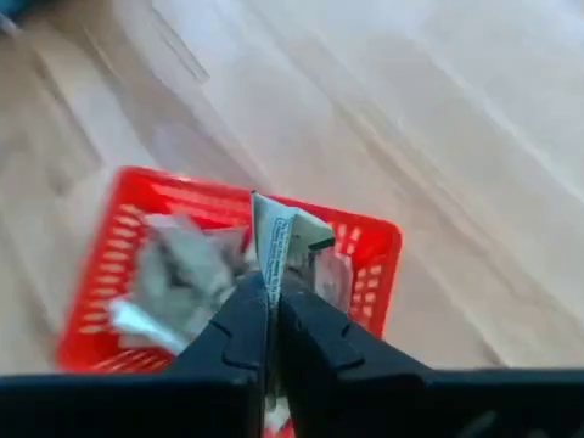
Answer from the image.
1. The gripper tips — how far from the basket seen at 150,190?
0.147 meters
